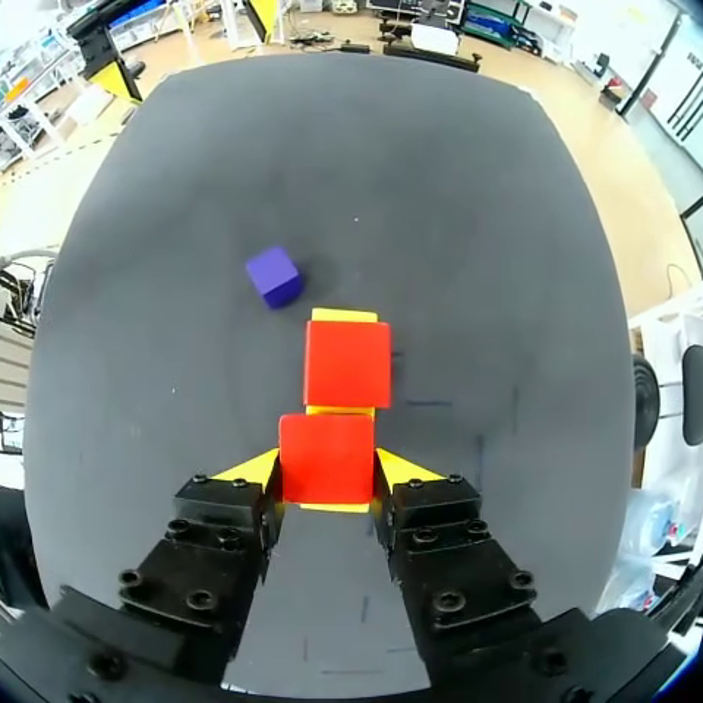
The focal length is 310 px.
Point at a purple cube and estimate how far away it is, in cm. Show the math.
Position in the image: (273, 271)
Endpoints: (256, 289), (293, 266)
Span in the image = √((293 - 256)² + (289 - 266)²) = 44 px
Physical span ≈ 3.1 cm
Depth = focal length · physical span / span in the image = 310 · 3.1 / 44 = 21.8 cm
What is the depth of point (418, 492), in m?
0.08
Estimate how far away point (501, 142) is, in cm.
29.1
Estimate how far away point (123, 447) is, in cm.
20.5
